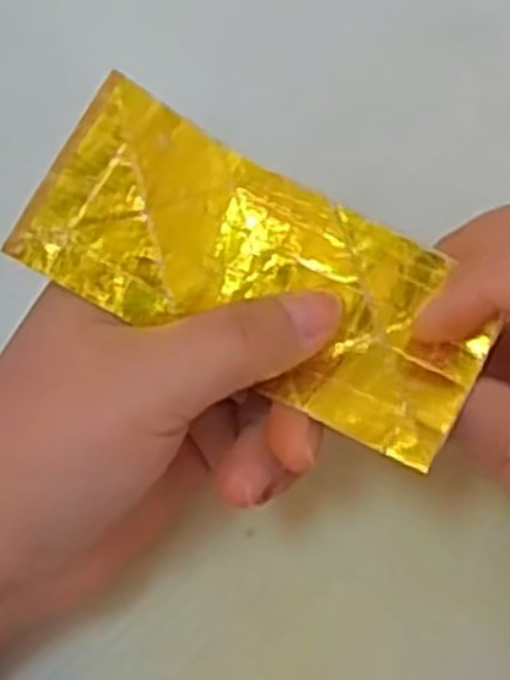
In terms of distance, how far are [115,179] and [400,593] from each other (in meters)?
0.157

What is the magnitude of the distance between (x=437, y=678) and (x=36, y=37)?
0.852ft

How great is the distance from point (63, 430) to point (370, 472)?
0.110m

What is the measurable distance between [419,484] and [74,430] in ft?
0.394

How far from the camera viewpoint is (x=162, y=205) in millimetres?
268

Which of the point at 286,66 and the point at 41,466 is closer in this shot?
the point at 41,466

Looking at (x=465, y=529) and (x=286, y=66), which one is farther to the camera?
(x=286, y=66)

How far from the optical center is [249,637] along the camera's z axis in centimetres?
32.4

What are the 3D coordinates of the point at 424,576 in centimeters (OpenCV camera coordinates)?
(5.4, 7.2, 32.0)

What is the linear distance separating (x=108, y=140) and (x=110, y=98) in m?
0.012

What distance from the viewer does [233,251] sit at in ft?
0.906

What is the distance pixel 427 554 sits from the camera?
321 mm

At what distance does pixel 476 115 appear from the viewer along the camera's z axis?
1.160ft

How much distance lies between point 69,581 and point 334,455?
0.090m

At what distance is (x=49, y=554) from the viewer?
0.879 ft

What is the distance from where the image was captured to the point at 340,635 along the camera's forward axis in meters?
0.322

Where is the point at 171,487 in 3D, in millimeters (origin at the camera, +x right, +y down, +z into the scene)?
(-25, 43, 310)

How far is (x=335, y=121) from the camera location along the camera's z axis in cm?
35.3

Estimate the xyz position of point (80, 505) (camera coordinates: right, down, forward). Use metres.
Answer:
(-0.043, 0.039, 0.259)

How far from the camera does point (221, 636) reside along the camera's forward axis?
1.065ft

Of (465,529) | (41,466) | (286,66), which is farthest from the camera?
(286,66)

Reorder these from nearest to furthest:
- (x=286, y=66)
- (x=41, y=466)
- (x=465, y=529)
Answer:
(x=41, y=466) < (x=465, y=529) < (x=286, y=66)
